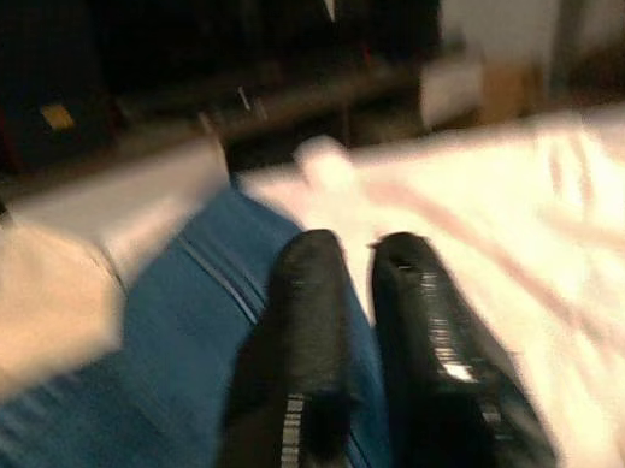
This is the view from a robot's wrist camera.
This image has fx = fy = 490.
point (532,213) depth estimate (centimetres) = 39.0
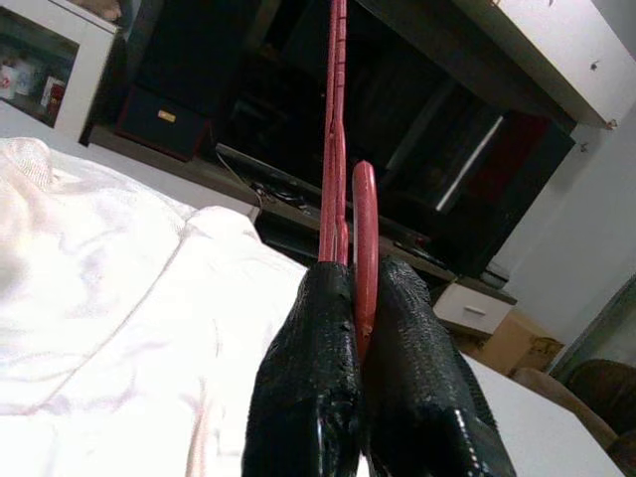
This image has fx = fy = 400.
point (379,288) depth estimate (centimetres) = 7.9
